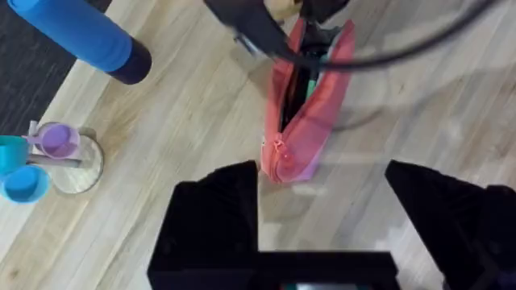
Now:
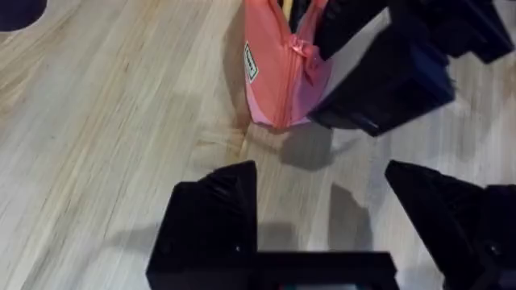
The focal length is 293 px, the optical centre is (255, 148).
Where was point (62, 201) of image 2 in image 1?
[146, 197]
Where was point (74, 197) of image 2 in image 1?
[152, 196]
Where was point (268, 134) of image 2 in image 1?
[270, 179]
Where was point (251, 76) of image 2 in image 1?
[261, 140]
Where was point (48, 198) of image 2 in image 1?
[140, 193]
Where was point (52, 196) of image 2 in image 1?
[142, 193]
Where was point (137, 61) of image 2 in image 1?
[197, 112]
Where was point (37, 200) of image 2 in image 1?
[135, 193]
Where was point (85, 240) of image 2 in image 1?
[155, 222]
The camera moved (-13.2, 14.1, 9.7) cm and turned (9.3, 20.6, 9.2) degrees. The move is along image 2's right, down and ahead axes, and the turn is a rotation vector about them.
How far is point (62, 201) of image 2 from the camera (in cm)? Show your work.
In image 1: (146, 197)
Lens distortion: small
Without the rotation = (146, 197) rotated by (-9.3, -20.6, -9.2) degrees = (7, 299)
Parallax in y = 299 - 201 = 98 px
Pixels from centre = 299 - 148 = 151 px
Depth = (focal length * move down - pixels from centre * move ahead) / parallax = (293 * 14.1 - 151 * 9.7) / 98 = (4131.3 - 1464.7) / 98 = 2666.6 / 98 = 27.2 cm
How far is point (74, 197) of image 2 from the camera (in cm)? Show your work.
In image 1: (152, 196)
Lens distortion: small
Without the rotation = (152, 196) rotated by (-9.3, -20.6, -9.2) degrees = (17, 295)
Parallax in y = 295 - 197 = 98 px
Pixels from centre = 295 - 148 = 147 px
Depth = (focal length * move down - pixels from centre * move ahead) / parallax = (293 * 14.1 - 147 * 9.7) / 98 = (4131.3 - 1425.9) / 98 = 2705.4 / 98 = 27.6 cm
